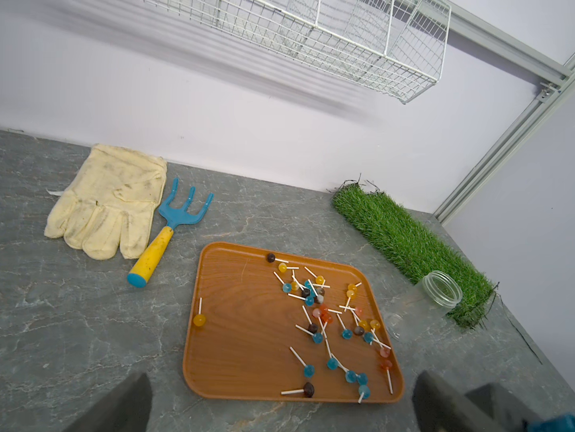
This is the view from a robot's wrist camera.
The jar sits 14.7 inches from the gripper's fingertips.
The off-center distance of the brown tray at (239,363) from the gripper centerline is 1.8 inches left.
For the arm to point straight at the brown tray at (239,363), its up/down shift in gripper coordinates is 7.6 inches down.
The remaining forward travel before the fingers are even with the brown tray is 6.6 inches.
